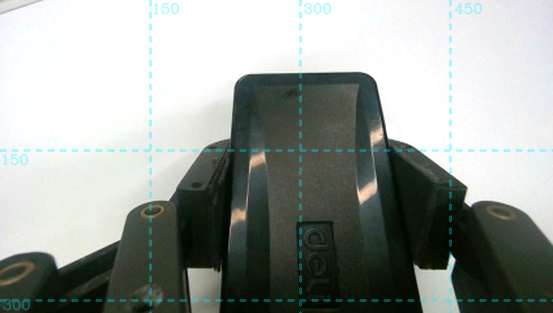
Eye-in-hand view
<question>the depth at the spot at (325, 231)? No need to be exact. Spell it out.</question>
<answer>seven centimetres</answer>
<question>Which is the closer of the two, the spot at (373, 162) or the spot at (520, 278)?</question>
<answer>the spot at (520, 278)</answer>
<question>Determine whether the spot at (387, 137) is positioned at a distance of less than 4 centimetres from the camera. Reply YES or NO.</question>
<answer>NO</answer>
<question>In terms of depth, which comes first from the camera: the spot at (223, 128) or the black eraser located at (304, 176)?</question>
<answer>the black eraser located at (304, 176)</answer>
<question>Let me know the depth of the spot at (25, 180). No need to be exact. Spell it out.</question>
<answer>eleven centimetres</answer>
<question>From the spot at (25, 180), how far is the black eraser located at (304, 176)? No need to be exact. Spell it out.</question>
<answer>twelve centimetres</answer>
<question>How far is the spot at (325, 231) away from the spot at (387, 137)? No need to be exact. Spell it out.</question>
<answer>three centimetres</answer>
